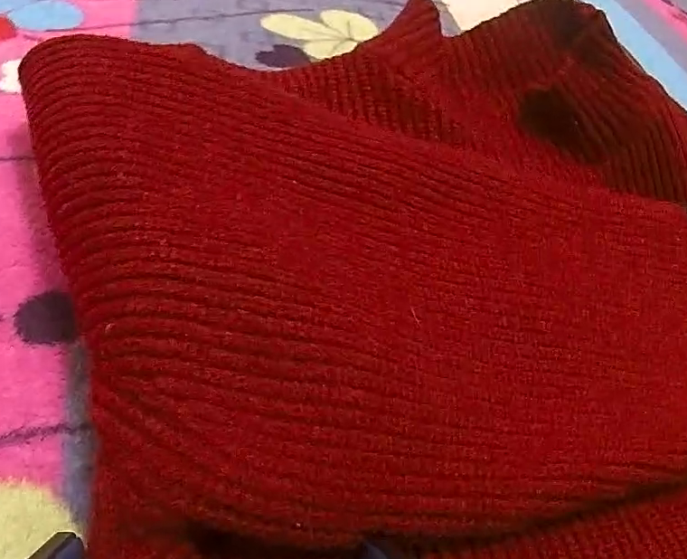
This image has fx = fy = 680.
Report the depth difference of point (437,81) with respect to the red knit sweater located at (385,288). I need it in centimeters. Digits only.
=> 10.9
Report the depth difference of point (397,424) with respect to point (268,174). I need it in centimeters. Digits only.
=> -4.2
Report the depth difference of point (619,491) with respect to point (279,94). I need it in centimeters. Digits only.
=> -4.7
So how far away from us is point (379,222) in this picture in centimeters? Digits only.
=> 21.0
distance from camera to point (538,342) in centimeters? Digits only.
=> 20.3
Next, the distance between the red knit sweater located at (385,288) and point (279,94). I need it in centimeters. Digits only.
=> 8.5
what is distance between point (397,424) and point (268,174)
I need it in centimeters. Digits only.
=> 8.7
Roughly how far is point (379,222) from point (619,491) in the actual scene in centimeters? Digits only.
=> 11.0
